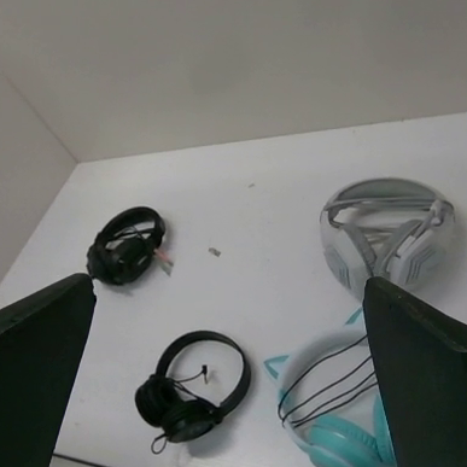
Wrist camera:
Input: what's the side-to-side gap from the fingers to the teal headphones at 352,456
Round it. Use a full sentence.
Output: Seen from the wrist camera, the teal headphones at 352,456 is offset from the fingertips by 12 cm right.
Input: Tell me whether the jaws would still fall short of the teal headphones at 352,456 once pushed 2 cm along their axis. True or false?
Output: true
